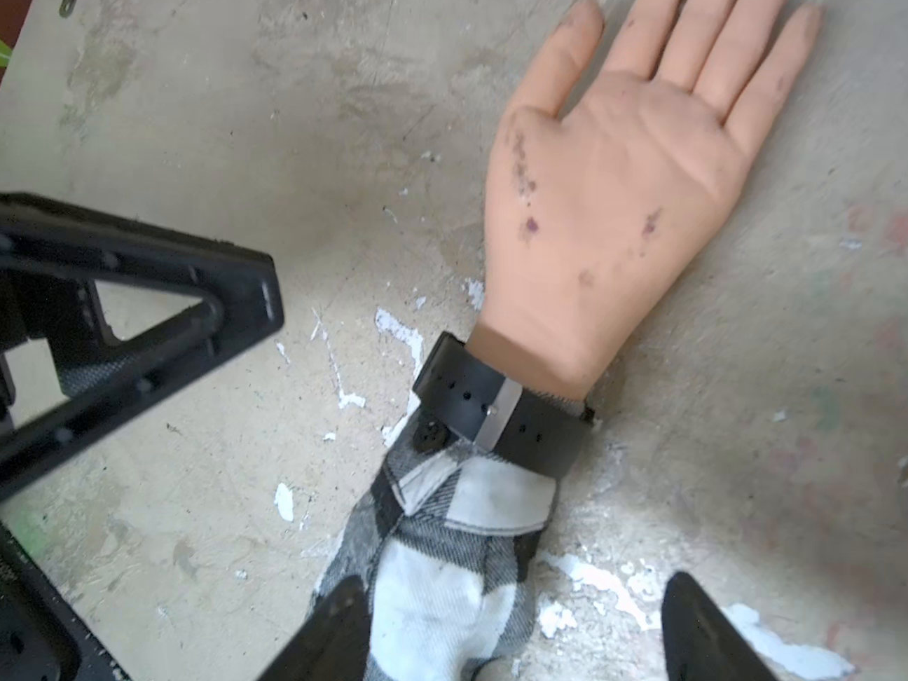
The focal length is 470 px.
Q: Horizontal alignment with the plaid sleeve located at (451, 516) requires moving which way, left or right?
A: For the plaid sleeve located at (451, 516), it's left.
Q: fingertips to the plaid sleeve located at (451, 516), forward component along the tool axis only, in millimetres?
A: I'd say 42 millimetres.
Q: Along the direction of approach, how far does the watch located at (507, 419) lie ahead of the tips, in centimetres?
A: The watch located at (507, 419) is 5.2 centimetres ahead.
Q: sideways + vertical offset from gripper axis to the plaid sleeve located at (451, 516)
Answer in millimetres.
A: It's 19 millimetres to the left and 23 millimetres down.
